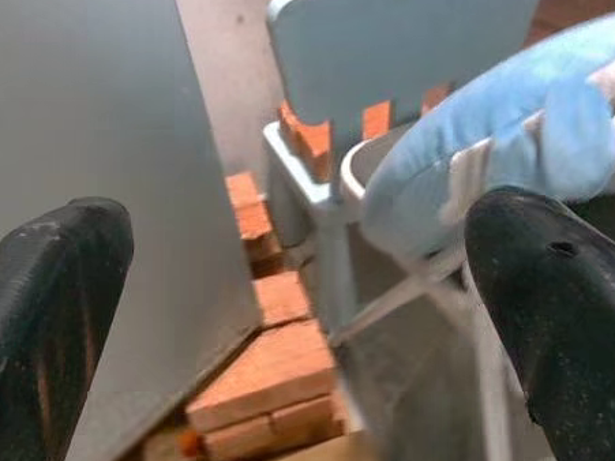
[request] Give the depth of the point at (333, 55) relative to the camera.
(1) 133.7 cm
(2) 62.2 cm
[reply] (2) 62.2 cm
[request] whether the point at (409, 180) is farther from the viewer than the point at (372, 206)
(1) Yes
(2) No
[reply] (2) No
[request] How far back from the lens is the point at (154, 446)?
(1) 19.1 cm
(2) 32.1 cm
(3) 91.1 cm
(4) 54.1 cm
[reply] (3) 91.1 cm
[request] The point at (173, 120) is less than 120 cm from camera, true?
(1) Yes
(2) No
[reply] (1) Yes
